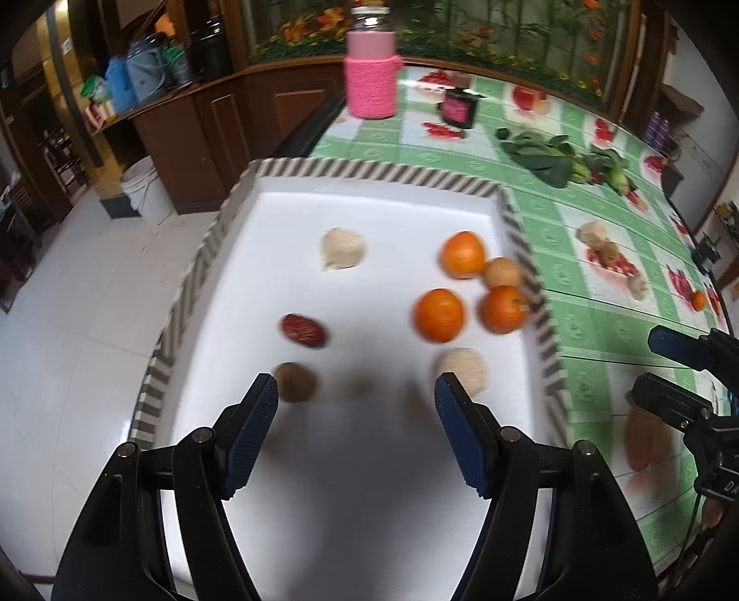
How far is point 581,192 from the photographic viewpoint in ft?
0.919

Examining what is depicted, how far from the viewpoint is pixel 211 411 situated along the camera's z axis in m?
0.143

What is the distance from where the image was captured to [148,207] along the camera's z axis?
132.3cm

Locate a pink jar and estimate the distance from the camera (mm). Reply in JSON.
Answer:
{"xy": [372, 83], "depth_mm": 314}

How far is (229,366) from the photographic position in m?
0.160

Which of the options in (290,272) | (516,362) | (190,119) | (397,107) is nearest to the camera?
(516,362)

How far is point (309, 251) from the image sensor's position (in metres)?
0.208

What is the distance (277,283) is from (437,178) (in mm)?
157

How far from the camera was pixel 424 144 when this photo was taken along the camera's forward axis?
12.52 inches

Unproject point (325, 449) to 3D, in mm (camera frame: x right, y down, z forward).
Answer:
(-16, 78, 137)

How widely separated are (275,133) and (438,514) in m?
1.483

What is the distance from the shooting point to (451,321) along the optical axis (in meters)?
0.154

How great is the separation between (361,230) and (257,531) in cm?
21.9

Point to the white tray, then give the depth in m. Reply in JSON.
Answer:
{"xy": [370, 185], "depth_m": 0.230}

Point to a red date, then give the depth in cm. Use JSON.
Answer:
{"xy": [304, 329], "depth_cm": 15.8}

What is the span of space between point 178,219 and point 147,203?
0.794ft

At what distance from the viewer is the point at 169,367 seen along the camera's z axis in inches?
5.26

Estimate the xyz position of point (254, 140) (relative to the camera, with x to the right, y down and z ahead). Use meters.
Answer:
(-0.510, -0.820, 1.206)

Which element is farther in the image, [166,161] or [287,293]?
[166,161]

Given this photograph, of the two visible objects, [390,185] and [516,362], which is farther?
[390,185]

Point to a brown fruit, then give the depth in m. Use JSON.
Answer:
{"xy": [296, 382], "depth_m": 0.141}
